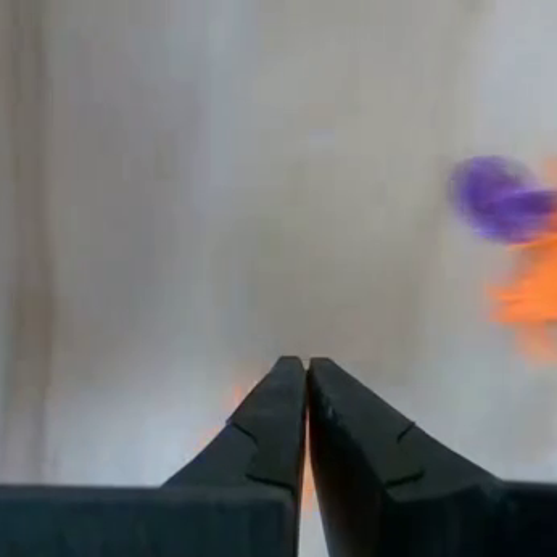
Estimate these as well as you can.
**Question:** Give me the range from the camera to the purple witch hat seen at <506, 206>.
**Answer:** around 11.7 centimeters

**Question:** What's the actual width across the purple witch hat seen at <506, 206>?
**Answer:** around 1.6 centimeters

